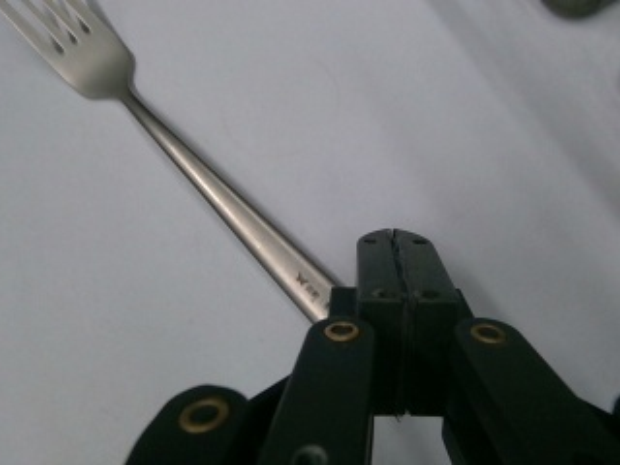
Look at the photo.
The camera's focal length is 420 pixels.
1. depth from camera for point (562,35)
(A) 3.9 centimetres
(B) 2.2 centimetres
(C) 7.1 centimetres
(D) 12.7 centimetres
(D) 12.7 centimetres
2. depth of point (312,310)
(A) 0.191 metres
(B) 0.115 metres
(B) 0.115 metres
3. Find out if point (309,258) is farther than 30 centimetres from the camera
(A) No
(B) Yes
(A) No
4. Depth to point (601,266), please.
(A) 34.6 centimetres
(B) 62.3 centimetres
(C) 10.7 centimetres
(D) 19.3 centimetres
(C) 10.7 centimetres
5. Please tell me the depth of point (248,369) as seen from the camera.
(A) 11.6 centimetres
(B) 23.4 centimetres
(A) 11.6 centimetres
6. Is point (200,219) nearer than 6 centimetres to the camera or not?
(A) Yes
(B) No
(B) No
